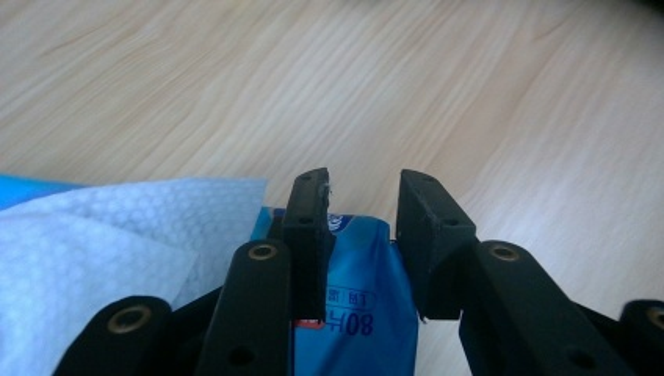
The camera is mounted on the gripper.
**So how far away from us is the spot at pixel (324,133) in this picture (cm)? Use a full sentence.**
The z-distance from the camera to the spot at pixel (324,133) is 17.1 centimetres.

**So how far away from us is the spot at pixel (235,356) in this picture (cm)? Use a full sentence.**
The z-distance from the camera to the spot at pixel (235,356) is 5.0 centimetres.

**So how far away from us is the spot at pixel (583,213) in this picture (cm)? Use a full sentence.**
The z-distance from the camera to the spot at pixel (583,213) is 15.3 centimetres.

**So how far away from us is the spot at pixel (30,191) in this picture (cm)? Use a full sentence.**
The z-distance from the camera to the spot at pixel (30,191) is 15.7 centimetres.

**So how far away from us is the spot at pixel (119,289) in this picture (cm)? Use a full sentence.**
The z-distance from the camera to the spot at pixel (119,289) is 13.1 centimetres.

